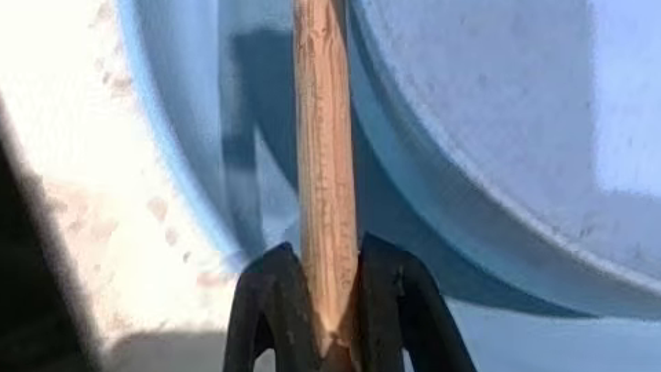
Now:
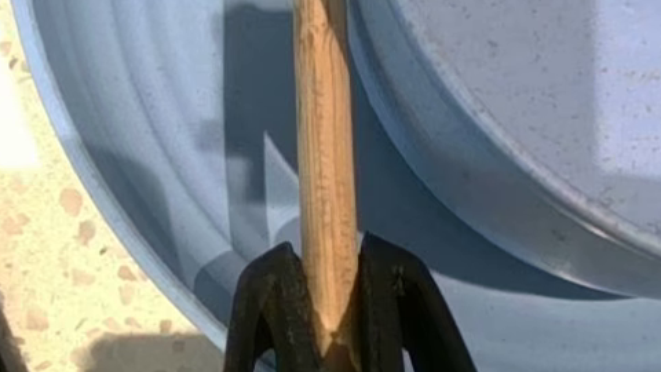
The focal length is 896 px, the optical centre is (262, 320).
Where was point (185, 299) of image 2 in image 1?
hidden
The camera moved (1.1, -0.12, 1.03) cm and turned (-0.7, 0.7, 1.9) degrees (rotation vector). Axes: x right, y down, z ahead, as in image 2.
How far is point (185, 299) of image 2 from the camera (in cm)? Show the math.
Match in image 1: hidden, so can't triangulate
Estimated depth ≈ 13.2 cm
